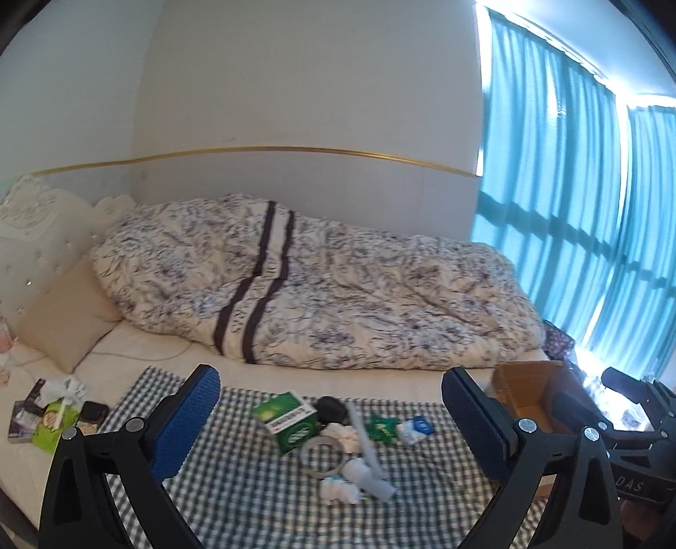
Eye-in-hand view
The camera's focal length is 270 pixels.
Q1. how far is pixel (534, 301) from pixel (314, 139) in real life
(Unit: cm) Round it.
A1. approximately 181 centimeters

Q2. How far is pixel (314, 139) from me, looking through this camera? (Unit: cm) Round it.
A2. approximately 124 centimeters

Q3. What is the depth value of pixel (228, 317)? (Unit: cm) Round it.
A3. approximately 70 centimeters

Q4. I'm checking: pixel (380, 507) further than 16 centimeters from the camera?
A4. yes

